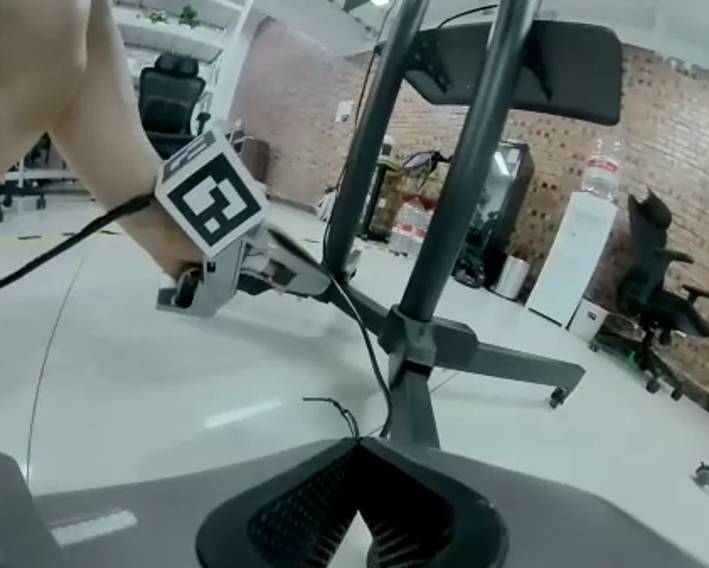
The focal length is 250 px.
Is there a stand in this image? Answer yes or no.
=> yes
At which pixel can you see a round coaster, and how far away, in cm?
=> I can't spot any round coaster.
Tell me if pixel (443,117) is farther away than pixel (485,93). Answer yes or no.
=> yes
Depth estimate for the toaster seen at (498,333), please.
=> I can't tell, because I don't see any toaster.
